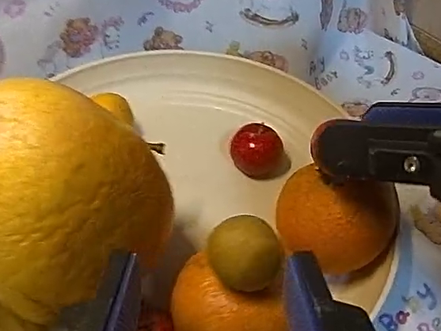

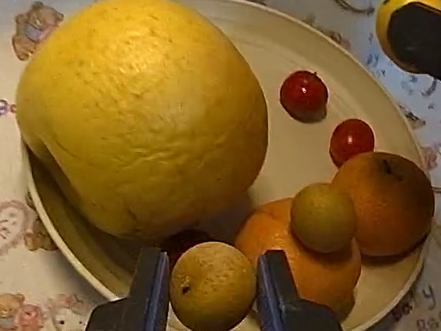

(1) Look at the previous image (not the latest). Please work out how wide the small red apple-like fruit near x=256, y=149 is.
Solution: 26 mm
